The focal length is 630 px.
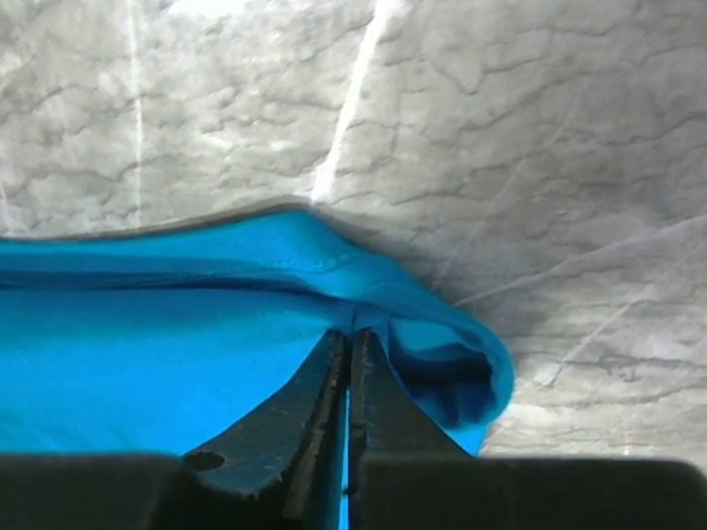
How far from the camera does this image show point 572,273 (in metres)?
0.14

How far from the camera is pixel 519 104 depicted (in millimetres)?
111

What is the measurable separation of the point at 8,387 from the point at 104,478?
0.601 ft

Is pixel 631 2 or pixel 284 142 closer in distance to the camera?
pixel 631 2

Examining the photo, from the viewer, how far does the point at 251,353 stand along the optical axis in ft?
0.54

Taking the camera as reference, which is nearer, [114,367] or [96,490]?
[96,490]

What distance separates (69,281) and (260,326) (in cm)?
5.5

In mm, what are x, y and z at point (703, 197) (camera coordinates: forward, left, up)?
(117, -67, 13)

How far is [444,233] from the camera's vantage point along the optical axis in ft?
0.45

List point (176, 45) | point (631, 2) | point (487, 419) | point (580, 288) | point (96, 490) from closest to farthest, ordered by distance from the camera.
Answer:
1. point (96, 490)
2. point (631, 2)
3. point (176, 45)
4. point (580, 288)
5. point (487, 419)

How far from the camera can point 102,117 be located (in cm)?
13.2

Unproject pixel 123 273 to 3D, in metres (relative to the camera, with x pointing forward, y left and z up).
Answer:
(0.162, 0.059, -0.002)

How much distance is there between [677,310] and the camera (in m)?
0.14

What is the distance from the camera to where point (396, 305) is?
5.79 inches

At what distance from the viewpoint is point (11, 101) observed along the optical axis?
0.13m

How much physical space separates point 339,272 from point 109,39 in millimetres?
65

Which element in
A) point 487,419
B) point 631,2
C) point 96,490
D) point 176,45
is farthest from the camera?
point 487,419

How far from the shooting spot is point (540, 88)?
0.353 feet

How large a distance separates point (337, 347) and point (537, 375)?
2.61 inches

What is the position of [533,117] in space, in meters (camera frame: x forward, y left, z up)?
(0.112, -0.033, 0.027)

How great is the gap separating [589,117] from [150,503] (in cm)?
10.1

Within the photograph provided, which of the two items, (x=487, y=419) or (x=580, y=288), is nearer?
(x=580, y=288)

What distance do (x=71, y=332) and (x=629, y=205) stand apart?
14.1 cm
